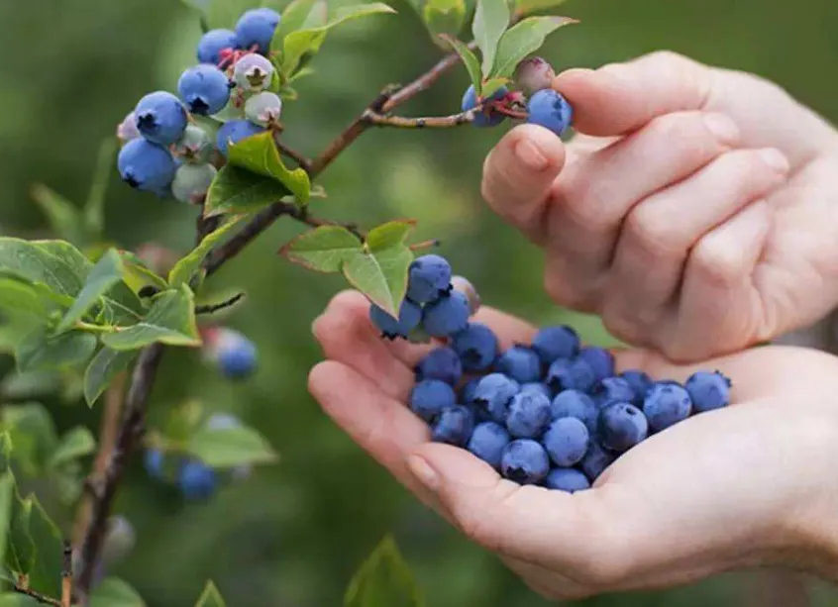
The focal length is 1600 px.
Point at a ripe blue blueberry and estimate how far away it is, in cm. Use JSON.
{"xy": [146, 165], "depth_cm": 45.3}
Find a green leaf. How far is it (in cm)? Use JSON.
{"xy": [160, 324], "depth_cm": 40.0}
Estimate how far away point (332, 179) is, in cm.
65.4
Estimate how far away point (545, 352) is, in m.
0.54
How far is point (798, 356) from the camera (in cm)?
54.7
